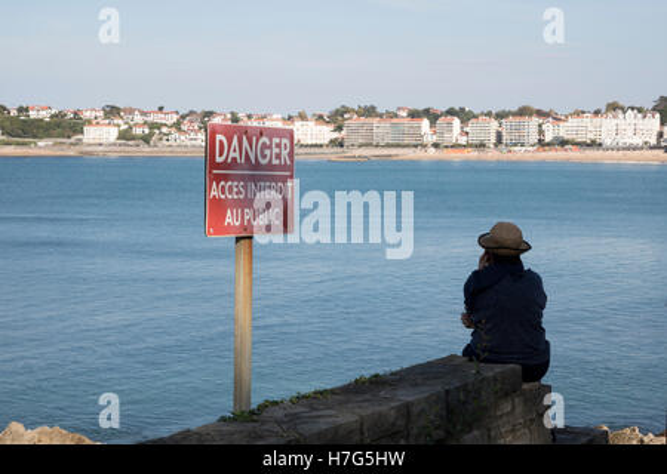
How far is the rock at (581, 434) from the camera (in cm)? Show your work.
Edge pixels: (553, 435), (609, 435)
Actual size ≈ 39.9 cm
Size in the image = 609 − 553 = 56 px
Focal length ≈ 890 px
Distance = focal length × actual size ÷ size in the image = 890 × 39.9 ÷ 56 = 634.1 cm
